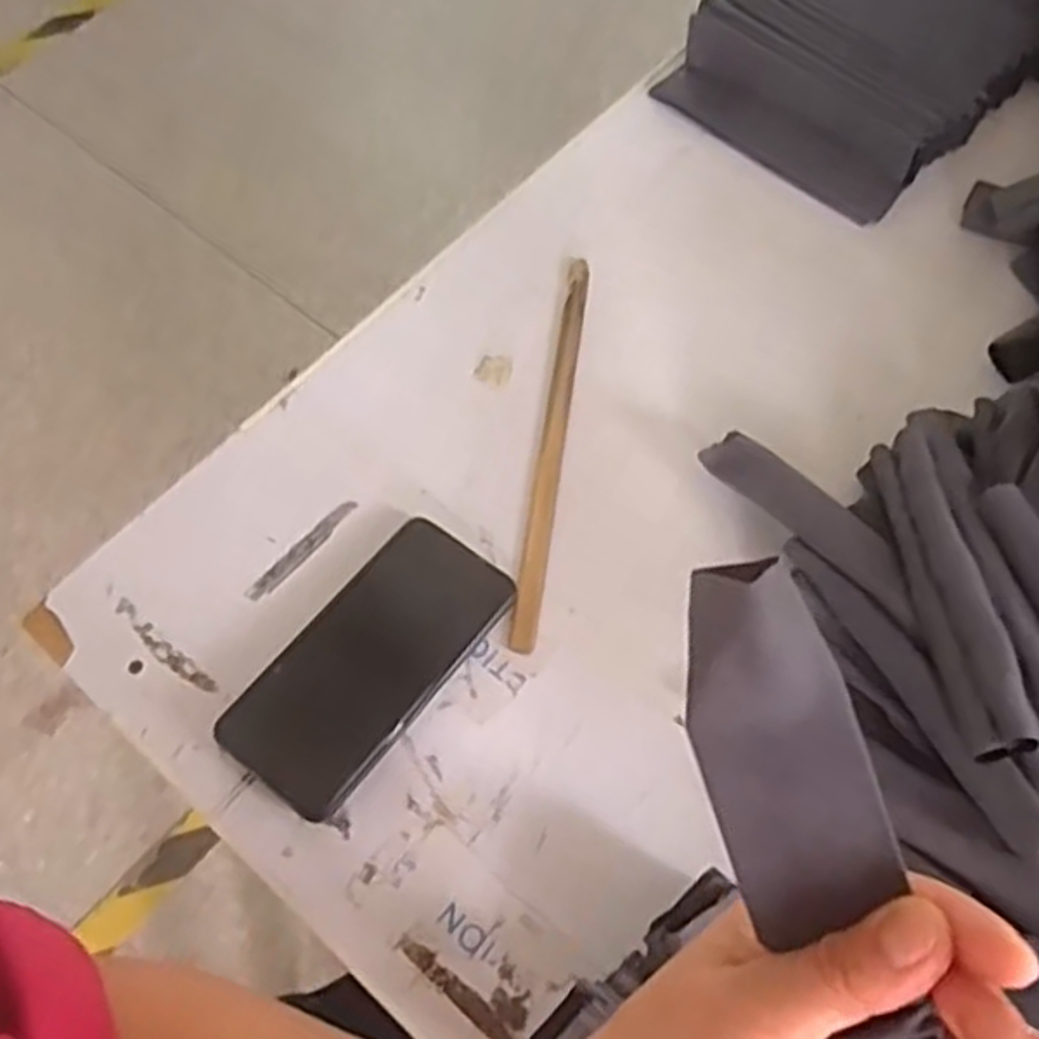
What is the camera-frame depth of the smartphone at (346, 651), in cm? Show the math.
Edges: (464, 544), (262, 783)
Actual size across the view ≈ 16.8 cm
Size in pixels = √((464 - 262)² + (783 - 544)²) = 313 px
Focal length ≈ 1020 px
Depth = focal length · actual size / size in pixels = 1020 · 16.8 / 313 = 54.7 cm
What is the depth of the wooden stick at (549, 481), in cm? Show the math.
Edges: (581, 260), (519, 654)
Actual size across the view ≈ 24.0 cm
Size in pixels = √((581 - 519)² + (654 - 260)²) = 399 px
Depth = focal length · actual size / size in pixels = 1020 · 24.0 / 399 = 61.4 cm
